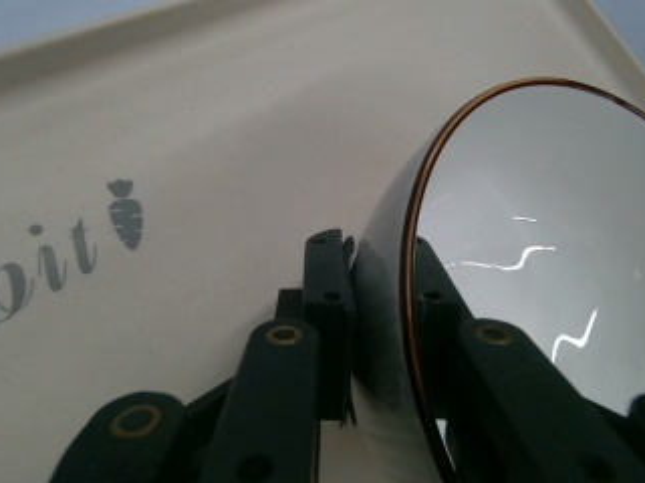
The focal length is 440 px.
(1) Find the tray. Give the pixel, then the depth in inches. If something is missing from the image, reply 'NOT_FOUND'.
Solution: (93, 121), 4.8 inches
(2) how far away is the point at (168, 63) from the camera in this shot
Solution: 5.4 inches.
